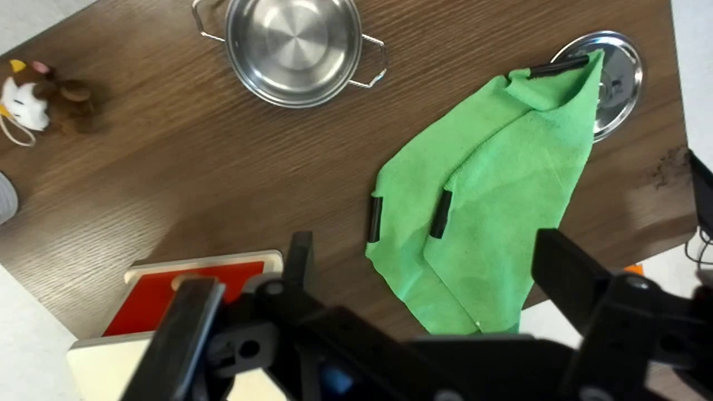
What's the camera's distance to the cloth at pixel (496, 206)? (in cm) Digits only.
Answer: 40.6
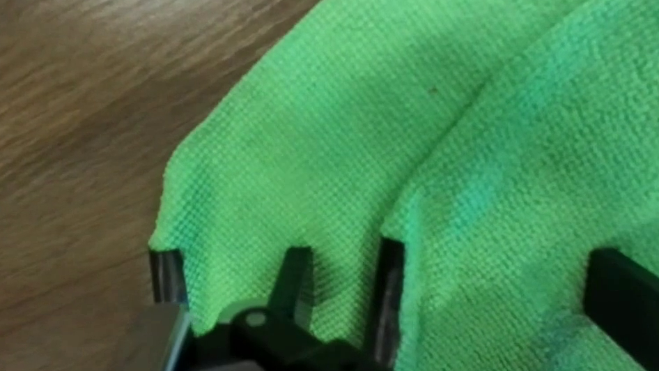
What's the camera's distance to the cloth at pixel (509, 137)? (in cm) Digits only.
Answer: 14.1
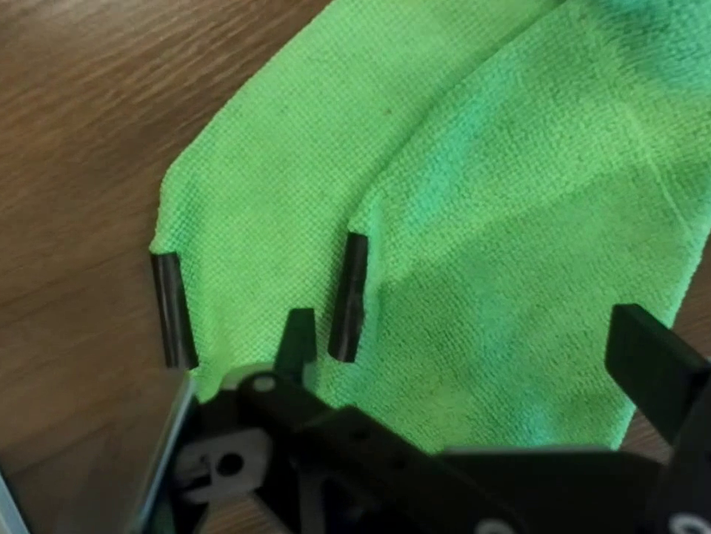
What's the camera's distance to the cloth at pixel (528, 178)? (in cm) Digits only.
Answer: 19.2
